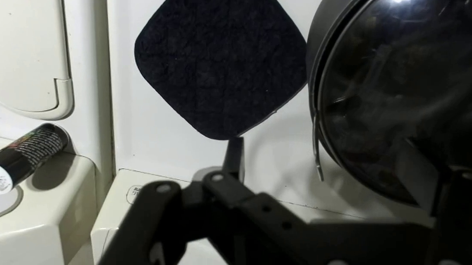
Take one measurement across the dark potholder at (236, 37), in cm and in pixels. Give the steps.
Real size ≈ 16.3 cm
Endpoints: (167, 103), (276, 0)
Size in the image = √((276 − 167)² + (103 − 0)²) = 150 px
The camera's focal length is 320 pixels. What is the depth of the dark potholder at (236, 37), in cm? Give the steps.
Distance = focal length × real size / size in the image = 320 × 16.3 / 150 = 34.8 cm
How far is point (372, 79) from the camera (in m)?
0.206
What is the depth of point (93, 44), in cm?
34.2
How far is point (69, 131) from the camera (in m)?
0.400
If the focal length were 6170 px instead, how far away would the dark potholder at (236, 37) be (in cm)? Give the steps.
Distance = focal length × real size / size in the image = 6170 × 16.3 / 150 = 670.5 cm
